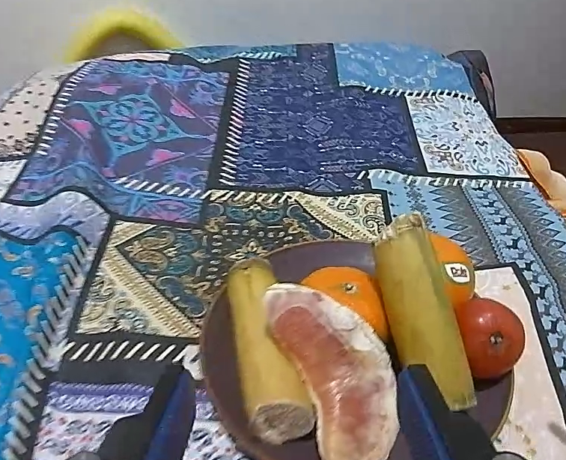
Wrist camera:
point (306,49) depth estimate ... 0.602 metres
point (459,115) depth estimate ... 0.517 metres
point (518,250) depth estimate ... 0.362 metres
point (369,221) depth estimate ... 0.400 metres
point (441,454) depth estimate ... 0.080 metres
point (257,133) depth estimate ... 0.491 metres
